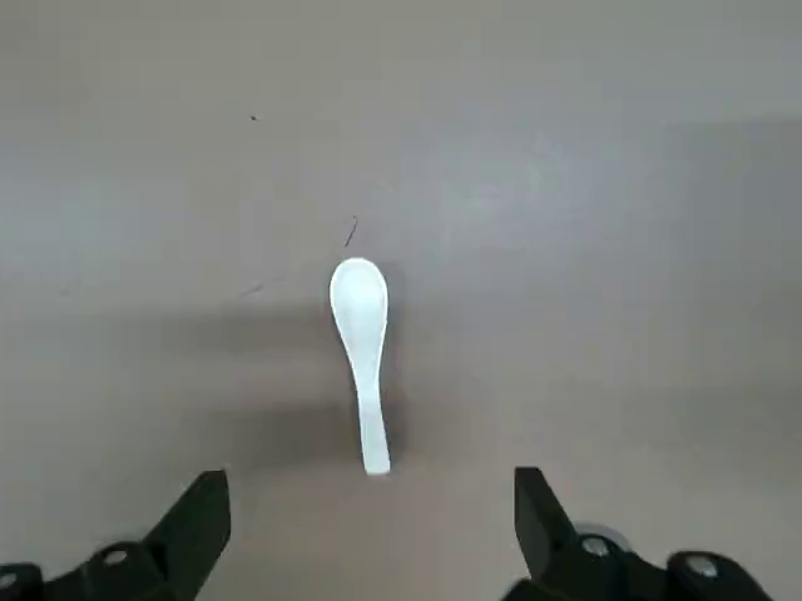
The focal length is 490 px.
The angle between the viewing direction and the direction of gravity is 5°.
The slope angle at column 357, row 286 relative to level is 1°.
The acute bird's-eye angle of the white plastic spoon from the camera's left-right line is 89°.
